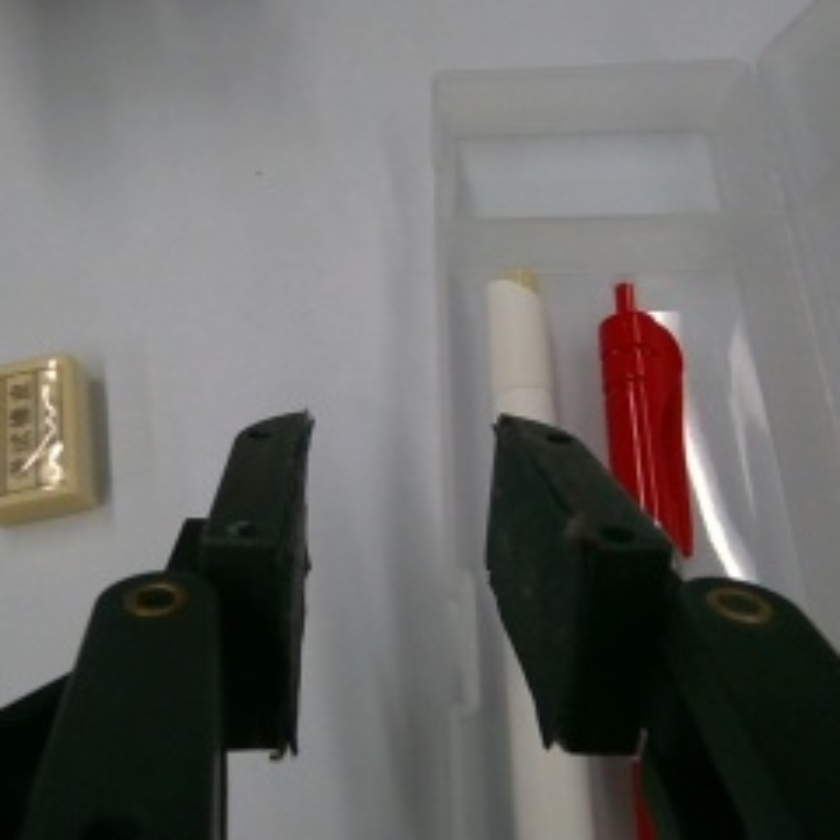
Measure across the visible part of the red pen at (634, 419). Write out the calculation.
Physical size ≈ 1.5 cm
Opposite edges: (607, 421), (684, 416)
Apparent size = √((684 - 607)² + (421 - 416)²) = 77 px
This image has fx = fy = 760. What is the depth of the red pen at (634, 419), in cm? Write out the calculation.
Depth = focal length · physical size / apparent size = 760 · 1.5 / 77 = 14.8 cm
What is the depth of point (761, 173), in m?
0.182
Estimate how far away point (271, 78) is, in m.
0.208
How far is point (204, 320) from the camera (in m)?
0.180
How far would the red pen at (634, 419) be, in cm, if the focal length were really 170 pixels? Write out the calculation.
Depth = focal length · physical size / apparent size = 170 · 1.5 / 77 = 3.3 cm
